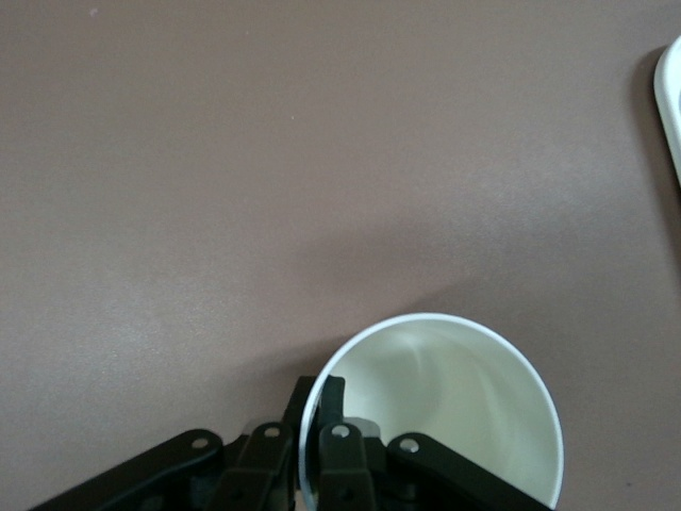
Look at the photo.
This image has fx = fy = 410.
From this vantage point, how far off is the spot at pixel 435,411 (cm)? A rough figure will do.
20
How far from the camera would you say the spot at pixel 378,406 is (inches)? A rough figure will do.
8
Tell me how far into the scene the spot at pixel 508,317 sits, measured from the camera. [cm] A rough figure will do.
22
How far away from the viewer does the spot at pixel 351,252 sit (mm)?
214
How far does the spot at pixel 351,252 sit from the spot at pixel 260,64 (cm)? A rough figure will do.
11
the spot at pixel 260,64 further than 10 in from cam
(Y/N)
N.
